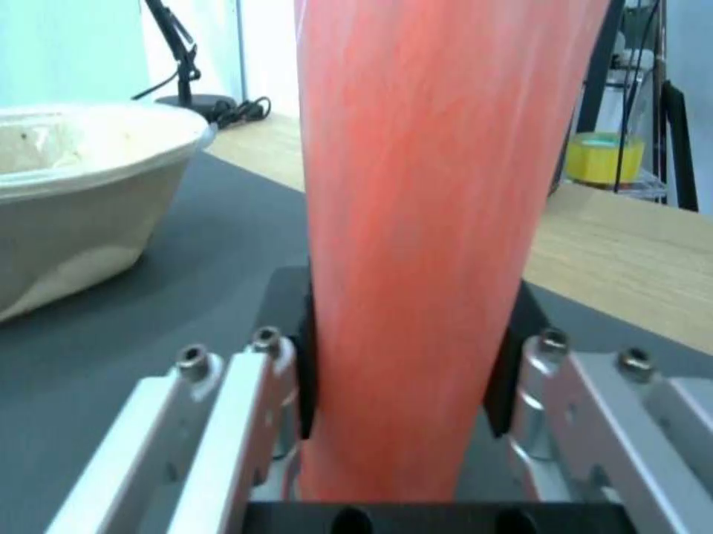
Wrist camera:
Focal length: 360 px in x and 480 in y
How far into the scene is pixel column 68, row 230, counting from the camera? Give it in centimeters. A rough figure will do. Roughly 18cm from the viewpoint.
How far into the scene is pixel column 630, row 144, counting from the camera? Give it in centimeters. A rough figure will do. Roughly 62cm from the viewpoint.
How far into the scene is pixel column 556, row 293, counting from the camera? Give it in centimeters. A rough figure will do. Roughly 23cm from the viewpoint.
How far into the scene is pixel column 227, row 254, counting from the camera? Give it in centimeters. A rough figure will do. Roughly 26cm from the viewpoint.
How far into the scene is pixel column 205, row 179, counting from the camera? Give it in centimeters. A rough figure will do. Roughly 38cm from the viewpoint.
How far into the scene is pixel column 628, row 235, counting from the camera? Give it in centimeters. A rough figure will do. Roughly 32cm from the viewpoint.
